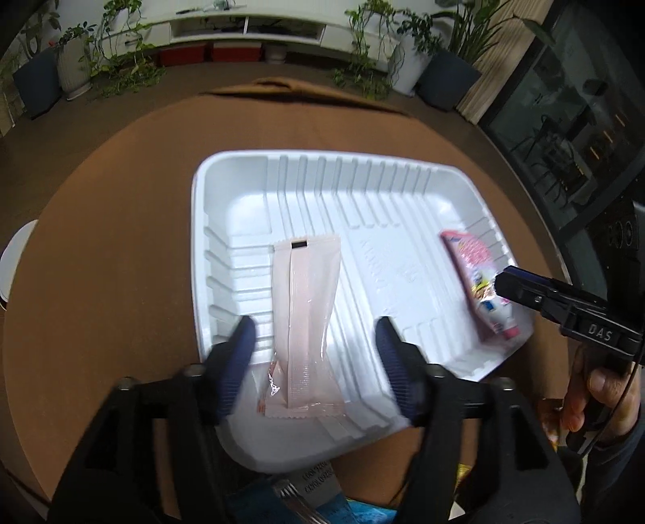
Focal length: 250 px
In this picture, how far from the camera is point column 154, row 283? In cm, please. Looks like 15 cm.
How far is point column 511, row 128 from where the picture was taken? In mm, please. Looks like 1833 mm.
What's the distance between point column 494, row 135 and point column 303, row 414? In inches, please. Straight line: 123 in.
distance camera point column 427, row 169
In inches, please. Point column 427, row 169 sits about 9 in away.
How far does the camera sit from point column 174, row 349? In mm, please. It's 139 mm away.
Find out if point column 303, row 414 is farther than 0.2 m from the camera No
